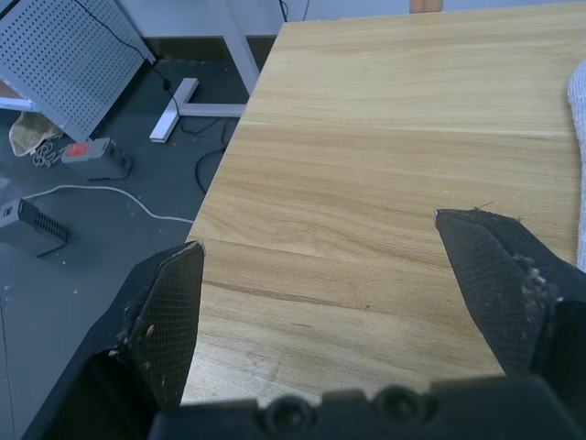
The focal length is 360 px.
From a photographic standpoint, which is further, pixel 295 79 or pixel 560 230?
pixel 295 79

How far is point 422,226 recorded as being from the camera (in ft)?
0.623

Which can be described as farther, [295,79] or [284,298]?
[295,79]

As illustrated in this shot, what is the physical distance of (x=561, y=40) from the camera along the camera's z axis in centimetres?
23.2

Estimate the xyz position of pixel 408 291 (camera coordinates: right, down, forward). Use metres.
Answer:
(0.054, 0.036, 0.175)

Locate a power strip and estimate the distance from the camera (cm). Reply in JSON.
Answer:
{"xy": [92, 156], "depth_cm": 115.6}

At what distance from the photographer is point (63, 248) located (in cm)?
114.0

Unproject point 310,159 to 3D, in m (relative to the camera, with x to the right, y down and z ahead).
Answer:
(0.009, -0.036, 0.230)

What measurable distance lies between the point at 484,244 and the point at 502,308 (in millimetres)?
14

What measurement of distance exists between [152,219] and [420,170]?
3.455 feet

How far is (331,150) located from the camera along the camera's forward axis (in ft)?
0.754

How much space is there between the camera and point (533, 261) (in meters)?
0.067

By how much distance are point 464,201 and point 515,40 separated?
0.135m

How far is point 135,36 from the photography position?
1373 mm

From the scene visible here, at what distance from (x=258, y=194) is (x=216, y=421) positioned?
0.179 metres

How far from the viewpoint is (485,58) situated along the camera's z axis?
0.242m

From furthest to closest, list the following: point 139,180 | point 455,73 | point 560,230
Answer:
point 139,180 → point 455,73 → point 560,230

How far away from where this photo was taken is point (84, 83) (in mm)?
1239
